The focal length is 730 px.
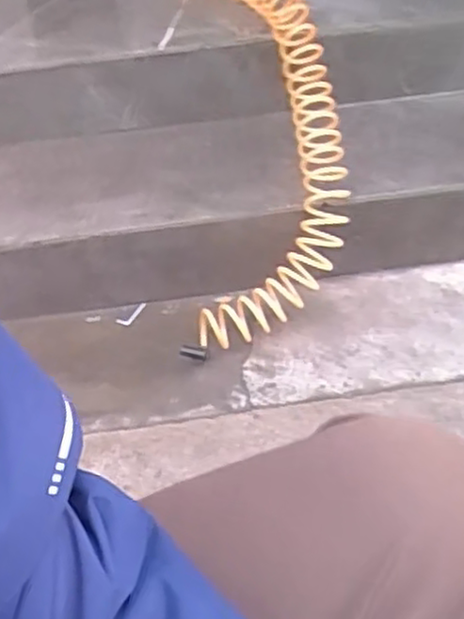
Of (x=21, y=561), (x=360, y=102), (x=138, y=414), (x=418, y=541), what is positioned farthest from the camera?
(x=360, y=102)

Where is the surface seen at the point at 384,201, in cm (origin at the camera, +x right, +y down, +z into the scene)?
(24.3, -17.2, 118.1)

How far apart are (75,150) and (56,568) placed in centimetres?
110.0

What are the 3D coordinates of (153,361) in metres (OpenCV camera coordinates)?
(-0.127, 0.085, 1.170)

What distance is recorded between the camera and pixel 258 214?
117.7 centimetres

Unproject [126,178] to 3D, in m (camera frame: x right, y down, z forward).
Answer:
(-0.183, -0.227, 1.252)

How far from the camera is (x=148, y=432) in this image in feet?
3.433

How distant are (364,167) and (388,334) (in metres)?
0.318

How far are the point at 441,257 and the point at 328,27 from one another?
43.9 centimetres

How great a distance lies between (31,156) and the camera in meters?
1.328

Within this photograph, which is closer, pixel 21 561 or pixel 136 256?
pixel 21 561

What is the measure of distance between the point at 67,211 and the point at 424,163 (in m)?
0.636

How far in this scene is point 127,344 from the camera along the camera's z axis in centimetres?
119.5

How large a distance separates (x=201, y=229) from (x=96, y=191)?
0.733 feet

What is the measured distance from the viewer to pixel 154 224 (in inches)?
46.02

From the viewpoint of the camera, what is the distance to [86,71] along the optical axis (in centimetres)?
132.9

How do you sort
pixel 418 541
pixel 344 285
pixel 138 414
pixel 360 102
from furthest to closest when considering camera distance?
pixel 360 102 → pixel 344 285 → pixel 138 414 → pixel 418 541

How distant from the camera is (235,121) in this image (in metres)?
1.373

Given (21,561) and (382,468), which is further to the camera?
(382,468)

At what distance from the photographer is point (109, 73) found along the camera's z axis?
52.33 inches

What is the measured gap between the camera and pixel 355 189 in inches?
45.64

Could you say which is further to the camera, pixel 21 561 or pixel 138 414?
pixel 138 414

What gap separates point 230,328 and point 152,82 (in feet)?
1.666
